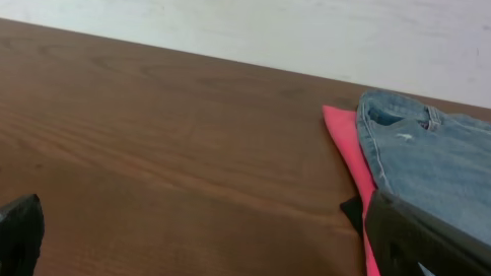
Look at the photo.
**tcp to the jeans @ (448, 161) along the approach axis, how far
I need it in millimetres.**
About 228 mm.

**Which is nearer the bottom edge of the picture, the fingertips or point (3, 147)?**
The fingertips are nearer the bottom of the picture than point (3, 147).

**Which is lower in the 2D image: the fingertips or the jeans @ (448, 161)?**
The fingertips are lower in the 2D image.

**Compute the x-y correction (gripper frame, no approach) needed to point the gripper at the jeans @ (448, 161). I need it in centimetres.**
It's 27.0 cm to the right and 14.1 cm down in the gripper's frame.

